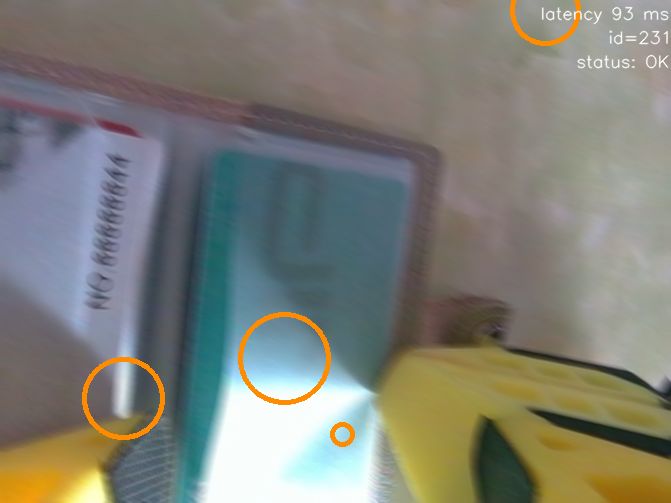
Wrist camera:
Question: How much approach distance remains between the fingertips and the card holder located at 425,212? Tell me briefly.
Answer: That'd be 61 millimetres.

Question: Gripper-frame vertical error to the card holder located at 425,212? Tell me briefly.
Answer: Target offset 10 millimetres up.

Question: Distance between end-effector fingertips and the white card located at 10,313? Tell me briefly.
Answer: Approximately 54 millimetres.

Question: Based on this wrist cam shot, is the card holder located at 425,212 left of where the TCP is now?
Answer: No

